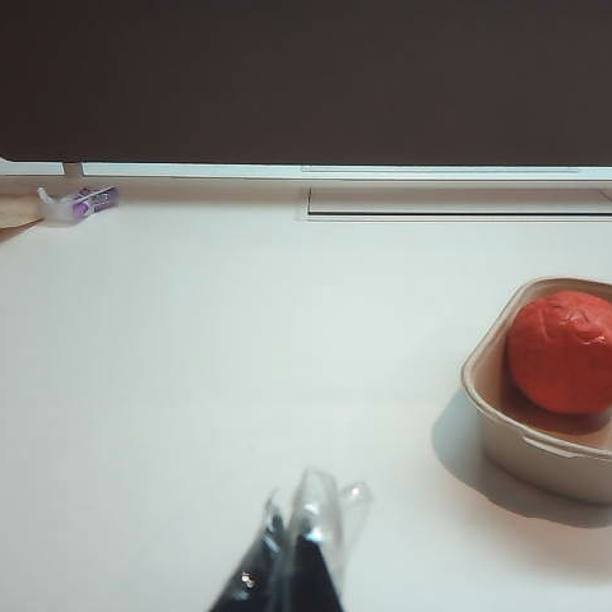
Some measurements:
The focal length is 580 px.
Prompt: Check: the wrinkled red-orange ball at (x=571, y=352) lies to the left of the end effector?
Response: no

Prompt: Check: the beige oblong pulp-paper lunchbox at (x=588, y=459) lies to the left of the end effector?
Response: no

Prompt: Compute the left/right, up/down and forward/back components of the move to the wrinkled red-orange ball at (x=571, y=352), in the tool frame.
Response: 0.135 meters right, then 0.100 meters down, then 0.208 meters forward.

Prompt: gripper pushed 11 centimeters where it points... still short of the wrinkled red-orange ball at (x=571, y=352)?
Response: yes

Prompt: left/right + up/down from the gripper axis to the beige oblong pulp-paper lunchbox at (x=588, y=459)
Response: 0.121 meters right, then 0.112 meters down.

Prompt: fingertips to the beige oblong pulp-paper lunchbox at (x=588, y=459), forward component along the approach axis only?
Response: 0.137 meters.

